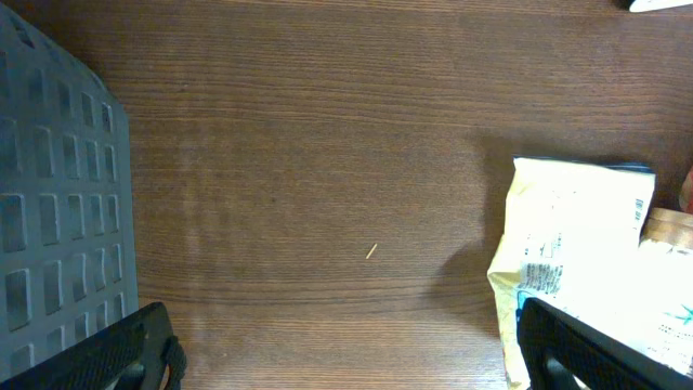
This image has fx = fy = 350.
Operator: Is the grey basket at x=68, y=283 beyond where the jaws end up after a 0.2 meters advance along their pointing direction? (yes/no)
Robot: No
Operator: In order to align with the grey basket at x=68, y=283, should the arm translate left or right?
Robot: Left
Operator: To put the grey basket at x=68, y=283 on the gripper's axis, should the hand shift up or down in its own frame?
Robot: Down
